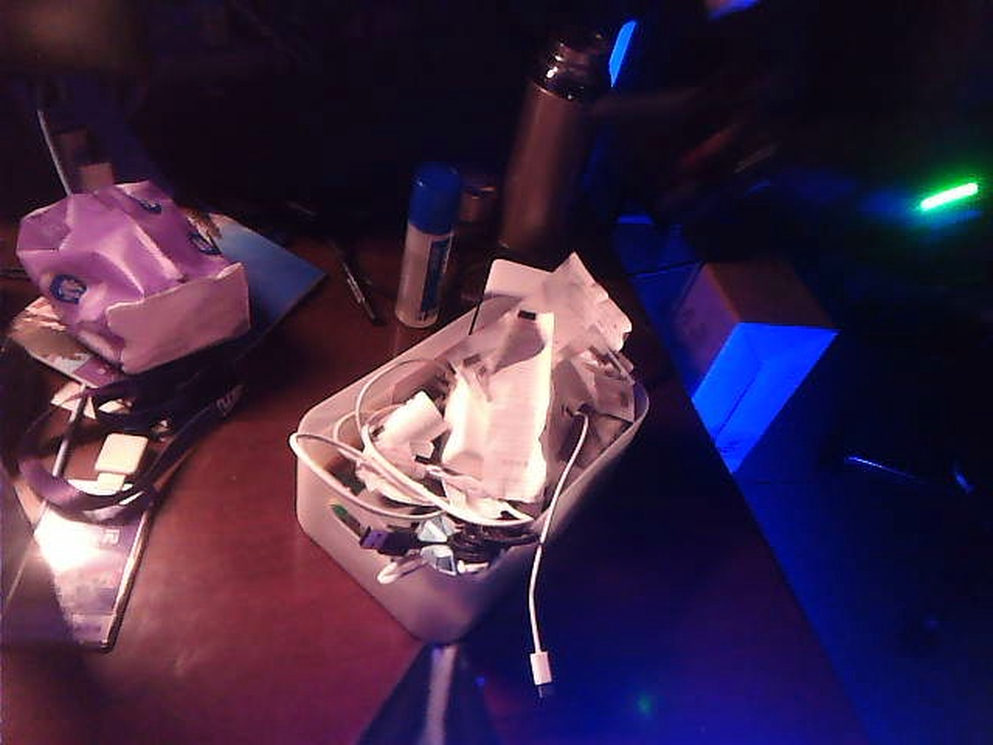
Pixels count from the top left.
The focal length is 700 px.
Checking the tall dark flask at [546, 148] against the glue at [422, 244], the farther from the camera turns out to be the tall dark flask.
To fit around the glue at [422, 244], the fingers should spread four centimetres.
